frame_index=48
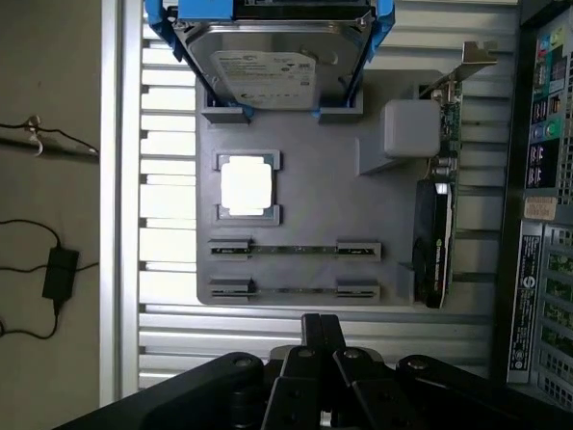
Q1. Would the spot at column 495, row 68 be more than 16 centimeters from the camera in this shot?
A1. yes

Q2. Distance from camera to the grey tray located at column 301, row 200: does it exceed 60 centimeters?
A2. no

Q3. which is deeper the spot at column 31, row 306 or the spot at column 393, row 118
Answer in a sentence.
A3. Looking at the spot at column 31, row 306 and the spot at column 393, row 118, the one further back is the spot at column 31, row 306.

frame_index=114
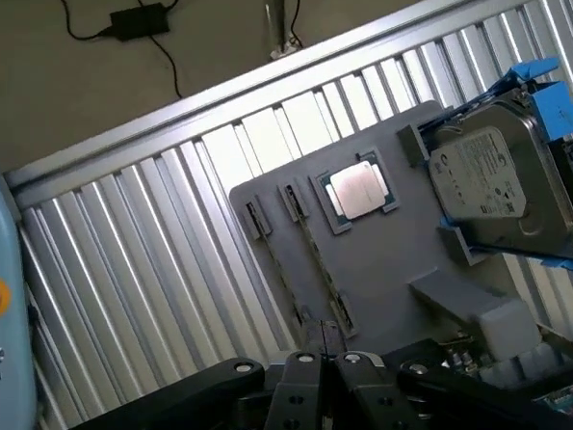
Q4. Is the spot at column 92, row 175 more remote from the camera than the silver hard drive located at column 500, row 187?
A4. yes

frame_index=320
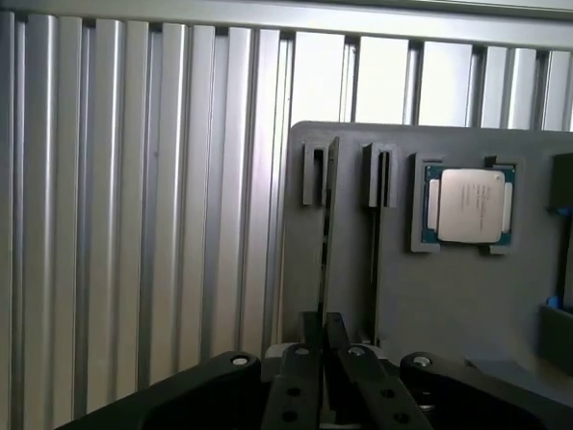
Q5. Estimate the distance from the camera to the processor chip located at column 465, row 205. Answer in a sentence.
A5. The processor chip located at column 465, row 205 appears at a camera distance of 21.9 centimeters.

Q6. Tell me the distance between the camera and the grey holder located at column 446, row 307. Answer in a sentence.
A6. From where the picture was taken, the grey holder located at column 446, row 307 is about 23.5 centimeters away.

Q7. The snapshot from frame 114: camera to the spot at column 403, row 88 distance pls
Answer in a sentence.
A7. The range from the camera to the spot at column 403, row 88 is 35.0 centimeters.

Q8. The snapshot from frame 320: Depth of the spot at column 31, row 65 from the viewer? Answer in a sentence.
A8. From the lens, the spot at column 31, row 65 is about 23.5 centimeters away.

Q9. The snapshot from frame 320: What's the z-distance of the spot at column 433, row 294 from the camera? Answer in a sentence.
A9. Along the camera's viewing axis, the spot at column 433, row 294 is 23.4 centimeters out.

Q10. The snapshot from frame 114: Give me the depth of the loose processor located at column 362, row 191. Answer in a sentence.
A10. The distance between the camera and the loose processor located at column 362, row 191 comes out to 33.0 centimeters.

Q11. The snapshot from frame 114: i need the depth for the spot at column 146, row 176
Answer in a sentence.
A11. Measured from the camera, the spot at column 146, row 176 is 35.0 centimeters away.

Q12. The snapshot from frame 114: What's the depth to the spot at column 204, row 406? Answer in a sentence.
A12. The image puts the spot at column 204, row 406 at a depth of 9.0 centimeters.

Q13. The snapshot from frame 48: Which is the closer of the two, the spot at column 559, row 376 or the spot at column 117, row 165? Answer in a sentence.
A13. Looking at the spot at column 559, row 376 and the spot at column 117, row 165, what sits nearer the lens is the spot at column 559, row 376.

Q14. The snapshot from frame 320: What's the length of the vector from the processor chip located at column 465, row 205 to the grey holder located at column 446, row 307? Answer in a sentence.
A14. In the real scene, the processor chip located at column 465, row 205 and the grey holder located at column 446, row 307 are separated by 6.5 centimeters, point to point.

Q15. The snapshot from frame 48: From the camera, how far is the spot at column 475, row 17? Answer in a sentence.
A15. In camera coordinates, the spot at column 475, row 17 has a depth of 32.8 centimeters.

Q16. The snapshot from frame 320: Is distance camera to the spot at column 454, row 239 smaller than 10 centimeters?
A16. no

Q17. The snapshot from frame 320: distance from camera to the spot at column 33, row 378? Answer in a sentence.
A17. The distance from the camera to the spot at column 33, row 378 is 23.9 centimeters.

